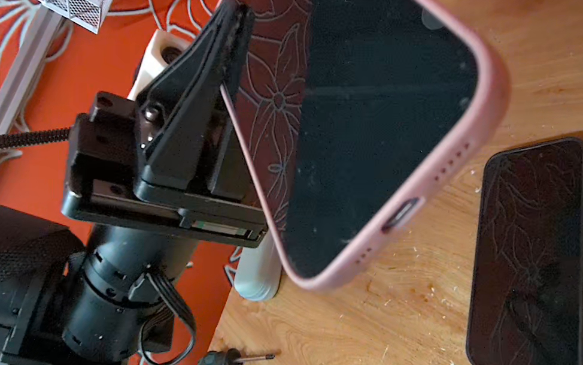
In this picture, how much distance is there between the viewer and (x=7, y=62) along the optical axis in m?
0.602

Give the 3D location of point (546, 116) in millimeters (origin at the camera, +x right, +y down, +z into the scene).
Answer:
(195, -48, 309)

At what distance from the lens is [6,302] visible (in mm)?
228

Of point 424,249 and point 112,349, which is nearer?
point 112,349

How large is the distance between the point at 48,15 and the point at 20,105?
5.41 inches

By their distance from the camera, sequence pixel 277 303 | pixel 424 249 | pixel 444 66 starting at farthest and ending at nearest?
1. pixel 277 303
2. pixel 424 249
3. pixel 444 66

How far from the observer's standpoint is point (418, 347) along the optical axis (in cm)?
33.4

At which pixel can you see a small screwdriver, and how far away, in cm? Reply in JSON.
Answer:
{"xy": [236, 359], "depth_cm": 57.9}

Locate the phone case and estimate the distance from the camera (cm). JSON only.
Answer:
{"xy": [451, 170], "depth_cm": 8.9}

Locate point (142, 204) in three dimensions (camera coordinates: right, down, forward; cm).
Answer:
(-7.8, 1.0, 20.8)

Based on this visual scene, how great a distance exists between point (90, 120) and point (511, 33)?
359 millimetres

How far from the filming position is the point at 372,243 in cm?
10.0

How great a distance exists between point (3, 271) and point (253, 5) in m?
0.189

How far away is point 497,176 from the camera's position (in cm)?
31.6

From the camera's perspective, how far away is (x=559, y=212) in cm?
26.8

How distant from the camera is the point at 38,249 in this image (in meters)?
0.231

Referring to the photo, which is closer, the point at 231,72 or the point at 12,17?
the point at 231,72

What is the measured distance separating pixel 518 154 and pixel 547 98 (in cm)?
4.9

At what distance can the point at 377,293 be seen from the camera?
1.304ft
